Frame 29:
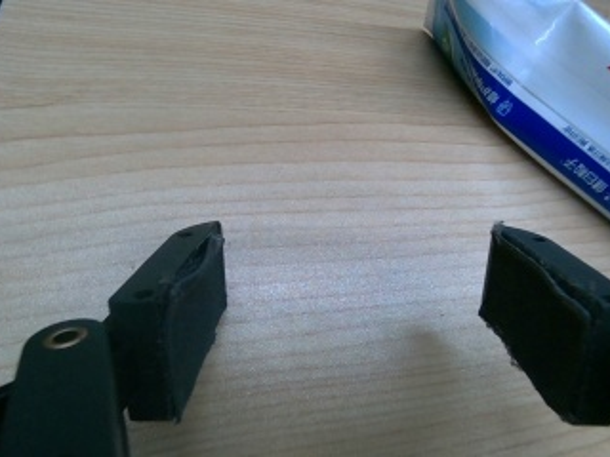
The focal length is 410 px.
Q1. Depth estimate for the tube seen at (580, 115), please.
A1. around 13.4 centimetres

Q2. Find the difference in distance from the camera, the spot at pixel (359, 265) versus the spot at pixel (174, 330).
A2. around 5.1 centimetres

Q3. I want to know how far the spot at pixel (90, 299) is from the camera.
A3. around 10.1 centimetres

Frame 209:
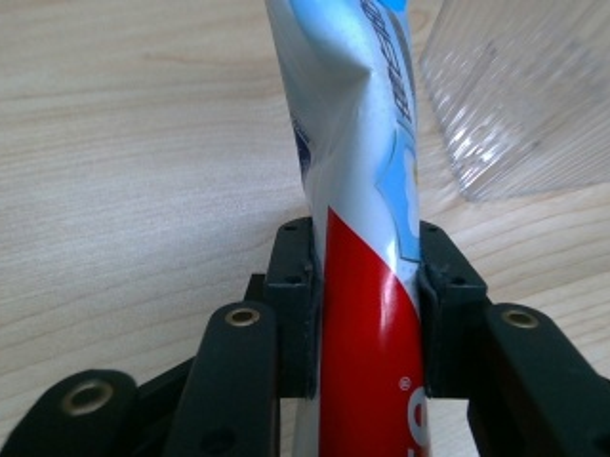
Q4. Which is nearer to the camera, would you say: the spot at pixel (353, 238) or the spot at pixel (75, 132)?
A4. the spot at pixel (353, 238)

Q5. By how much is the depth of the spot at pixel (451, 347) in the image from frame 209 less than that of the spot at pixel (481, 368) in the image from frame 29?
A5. 3.0 centimetres

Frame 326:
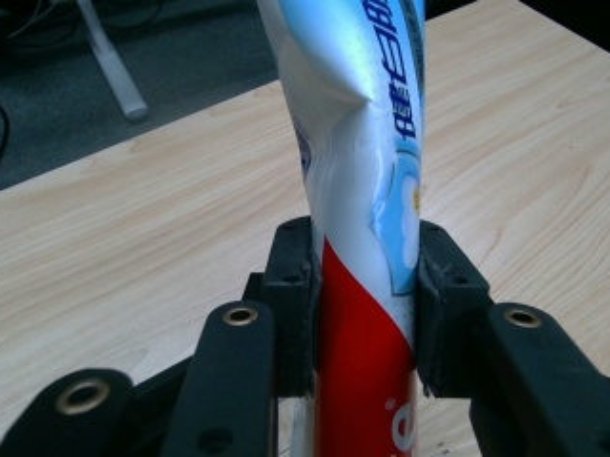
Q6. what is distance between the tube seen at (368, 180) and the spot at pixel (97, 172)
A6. around 29.5 centimetres

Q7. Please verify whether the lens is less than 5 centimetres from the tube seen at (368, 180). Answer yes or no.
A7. no

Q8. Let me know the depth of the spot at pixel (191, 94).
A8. around 130.2 centimetres

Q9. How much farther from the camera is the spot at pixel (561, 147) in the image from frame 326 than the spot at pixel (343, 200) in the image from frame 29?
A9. 21.6 centimetres

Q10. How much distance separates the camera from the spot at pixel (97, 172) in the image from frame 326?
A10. around 32.1 centimetres

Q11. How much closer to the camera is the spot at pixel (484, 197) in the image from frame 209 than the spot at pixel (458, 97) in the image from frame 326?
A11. 20.1 centimetres

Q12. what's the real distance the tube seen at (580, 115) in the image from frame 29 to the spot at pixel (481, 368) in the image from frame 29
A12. around 9.1 centimetres

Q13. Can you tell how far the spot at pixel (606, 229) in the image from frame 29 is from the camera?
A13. around 14.1 centimetres

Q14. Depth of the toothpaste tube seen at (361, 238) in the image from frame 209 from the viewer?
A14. around 8.1 centimetres

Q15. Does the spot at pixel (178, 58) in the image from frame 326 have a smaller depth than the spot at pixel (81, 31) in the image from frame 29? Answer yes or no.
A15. no

